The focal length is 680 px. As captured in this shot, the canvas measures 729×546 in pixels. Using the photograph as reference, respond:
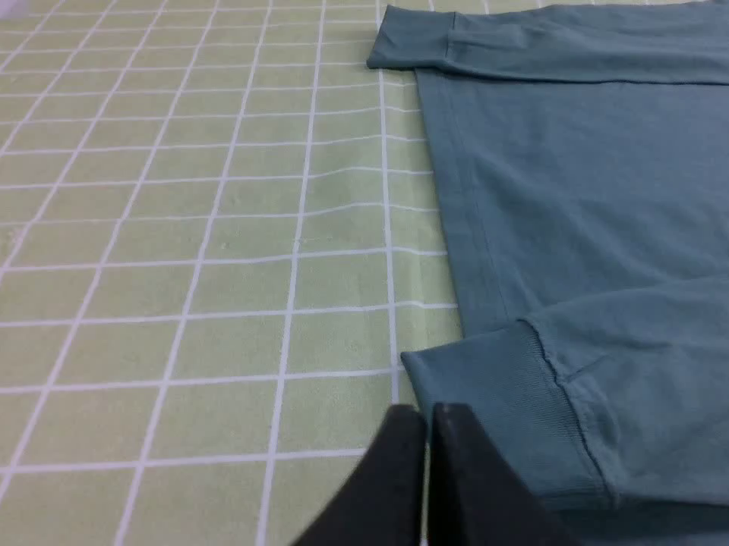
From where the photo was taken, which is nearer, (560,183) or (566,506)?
(566,506)

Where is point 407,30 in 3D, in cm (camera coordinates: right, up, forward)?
(3.5, 19.4, 55.2)

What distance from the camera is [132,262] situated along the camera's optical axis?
1.171 feet

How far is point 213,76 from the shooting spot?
1.701 ft

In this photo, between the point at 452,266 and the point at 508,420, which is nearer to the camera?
the point at 508,420

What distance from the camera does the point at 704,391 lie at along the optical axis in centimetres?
27.1

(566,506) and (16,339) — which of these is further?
(16,339)

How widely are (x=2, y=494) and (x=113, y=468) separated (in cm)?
3.8

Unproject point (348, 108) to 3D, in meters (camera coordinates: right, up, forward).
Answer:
(-0.010, 0.113, 0.472)

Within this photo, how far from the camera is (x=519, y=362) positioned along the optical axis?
281 mm

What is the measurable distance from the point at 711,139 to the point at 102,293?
359 millimetres

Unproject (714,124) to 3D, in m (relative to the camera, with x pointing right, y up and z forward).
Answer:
(0.222, 0.094, 0.424)

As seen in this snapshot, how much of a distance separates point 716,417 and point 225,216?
0.860 ft

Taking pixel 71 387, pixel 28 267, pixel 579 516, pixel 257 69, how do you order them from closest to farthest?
1. pixel 579 516
2. pixel 71 387
3. pixel 28 267
4. pixel 257 69

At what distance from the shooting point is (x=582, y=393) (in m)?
0.265

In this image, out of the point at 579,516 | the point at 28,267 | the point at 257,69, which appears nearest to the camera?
the point at 579,516

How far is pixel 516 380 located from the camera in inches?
10.96

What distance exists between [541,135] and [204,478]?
0.963ft

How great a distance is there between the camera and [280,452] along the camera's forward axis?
0.867ft

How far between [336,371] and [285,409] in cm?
2.7

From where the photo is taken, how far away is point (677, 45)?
49.7 cm

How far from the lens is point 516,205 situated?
0.376 m
